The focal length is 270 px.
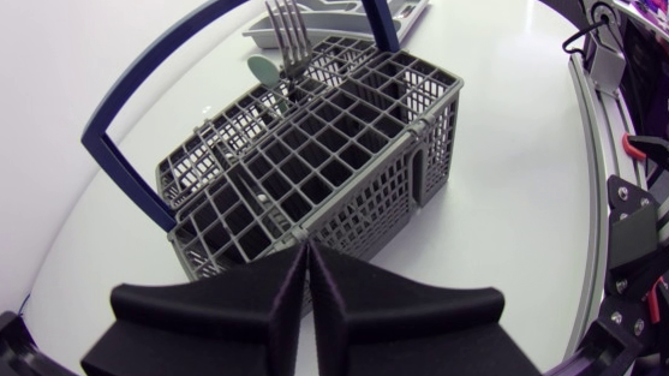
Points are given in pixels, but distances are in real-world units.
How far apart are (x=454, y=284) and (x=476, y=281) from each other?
0.02 metres

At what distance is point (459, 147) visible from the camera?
282 mm

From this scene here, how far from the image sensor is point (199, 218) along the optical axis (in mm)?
161

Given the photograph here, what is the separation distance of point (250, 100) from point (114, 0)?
2.026 feet

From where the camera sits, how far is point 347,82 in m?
0.20

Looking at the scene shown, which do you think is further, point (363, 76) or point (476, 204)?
point (476, 204)

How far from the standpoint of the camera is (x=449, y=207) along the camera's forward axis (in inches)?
9.78

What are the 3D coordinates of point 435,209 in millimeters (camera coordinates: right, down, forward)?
(98, 21, 252)

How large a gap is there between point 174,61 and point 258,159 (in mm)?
666

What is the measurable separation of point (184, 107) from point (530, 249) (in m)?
0.63

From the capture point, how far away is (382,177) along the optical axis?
17.5 cm

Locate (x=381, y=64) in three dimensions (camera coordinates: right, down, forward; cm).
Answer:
(3.9, -9.8, 20.0)

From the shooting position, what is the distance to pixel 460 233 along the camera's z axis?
231 millimetres

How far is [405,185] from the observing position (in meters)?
0.20

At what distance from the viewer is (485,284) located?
0.656 feet

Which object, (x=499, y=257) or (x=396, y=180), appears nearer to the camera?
(x=396, y=180)

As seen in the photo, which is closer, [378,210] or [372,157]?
[372,157]

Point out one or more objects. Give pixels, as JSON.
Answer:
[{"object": "basket", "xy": [330, 161]}]
